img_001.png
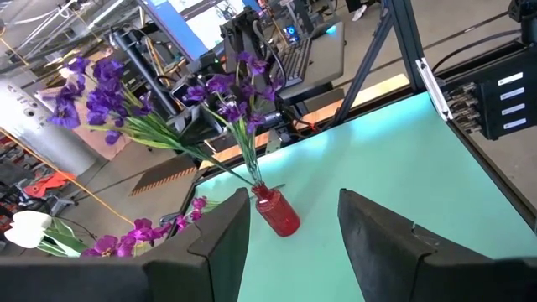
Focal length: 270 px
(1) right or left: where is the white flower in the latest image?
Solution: left
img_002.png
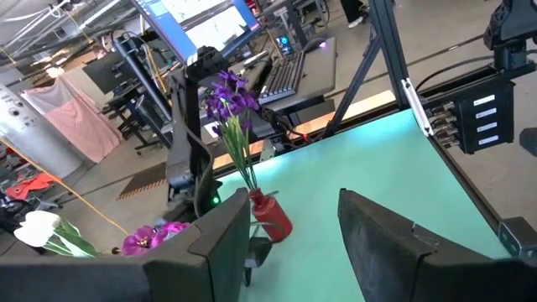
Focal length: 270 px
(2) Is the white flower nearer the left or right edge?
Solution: left
